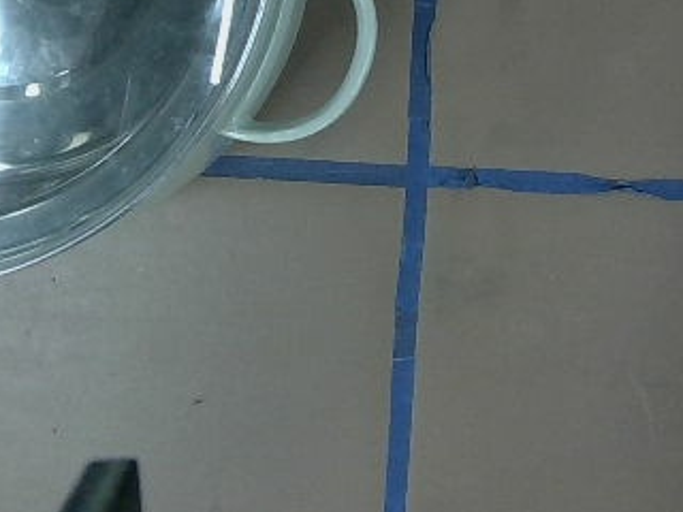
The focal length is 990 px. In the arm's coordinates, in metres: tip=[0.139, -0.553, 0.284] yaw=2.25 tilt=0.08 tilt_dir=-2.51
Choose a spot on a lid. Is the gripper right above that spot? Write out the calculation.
Lid: at (41, 11)
Spot straight below the gripper: (390, 229)
Error right in the picture ~ -0.135 m
Error up in the picture ~ 0.096 m
Picture right, in the arm's axes = (cos(yaw), sin(yaw)) = (cos(2.25), sin(2.25)) = (-0.628, 0.778)
Picture up, in the arm's axes = (-sin(yaw), cos(yaw)) = (-0.778, -0.628)
Move = error right * picture right + error up * picture up = -0.135 * (-0.628, 0.778) + 0.096 * (-0.778, -0.628) = (0.010, -0.165) m
Target = tip + move = (0.139, -0.553) + (0.010, -0.165) = (0.149, -0.718) m
Distance to move = sqrt(0.010**2 + (-0.165)**2) = 0.165 m
Lined up (within 0.02 m)? 0.165 >= 0.02, so no
